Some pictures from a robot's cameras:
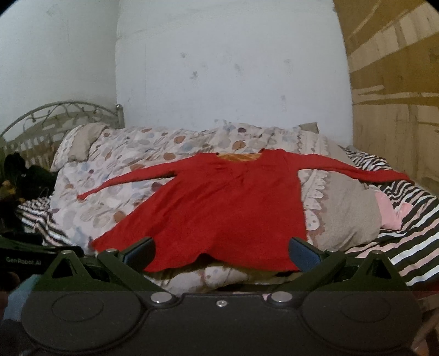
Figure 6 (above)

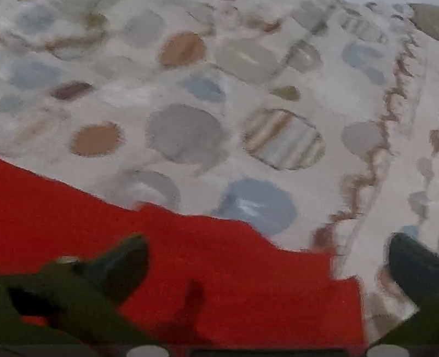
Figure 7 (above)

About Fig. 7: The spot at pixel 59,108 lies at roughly thirty-eight centimetres from the camera.
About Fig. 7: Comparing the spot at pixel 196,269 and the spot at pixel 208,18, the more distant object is the spot at pixel 208,18.
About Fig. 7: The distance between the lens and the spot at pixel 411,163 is thirty-six centimetres.
